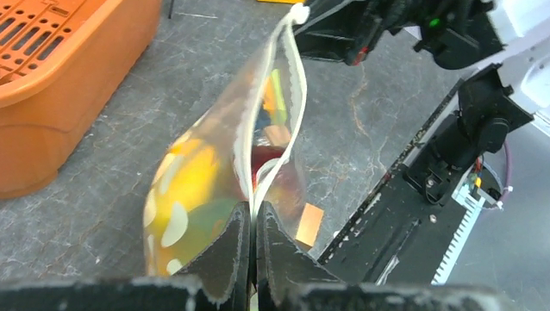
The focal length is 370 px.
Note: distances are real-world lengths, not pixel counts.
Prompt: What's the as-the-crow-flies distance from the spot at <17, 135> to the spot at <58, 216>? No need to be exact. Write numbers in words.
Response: Eleven centimetres.

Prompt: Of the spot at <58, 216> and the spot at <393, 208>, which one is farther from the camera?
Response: The spot at <393, 208>.

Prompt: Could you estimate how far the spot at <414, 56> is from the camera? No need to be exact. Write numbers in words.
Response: Seventy-four centimetres.

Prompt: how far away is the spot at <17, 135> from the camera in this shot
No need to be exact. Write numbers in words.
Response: Twenty-eight centimetres.

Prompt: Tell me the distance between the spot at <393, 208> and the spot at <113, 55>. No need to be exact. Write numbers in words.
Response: Thirty-nine centimetres.

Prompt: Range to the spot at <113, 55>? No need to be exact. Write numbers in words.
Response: Thirty-seven centimetres.

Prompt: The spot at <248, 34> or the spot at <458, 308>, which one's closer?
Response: The spot at <458, 308>.

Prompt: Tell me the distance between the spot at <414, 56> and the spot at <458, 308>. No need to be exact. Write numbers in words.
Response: Seventy-eight centimetres.

